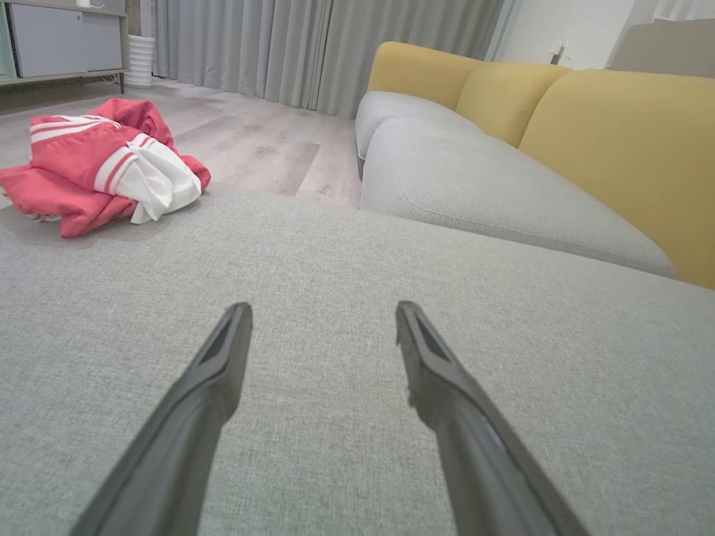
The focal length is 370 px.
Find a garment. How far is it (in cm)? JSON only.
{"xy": [108, 170], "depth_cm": 29.1}
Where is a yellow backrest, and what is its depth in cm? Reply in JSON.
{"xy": [674, 144], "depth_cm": 77.4}
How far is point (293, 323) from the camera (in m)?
0.24
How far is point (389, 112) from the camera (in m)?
1.67
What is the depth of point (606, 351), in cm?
26.8
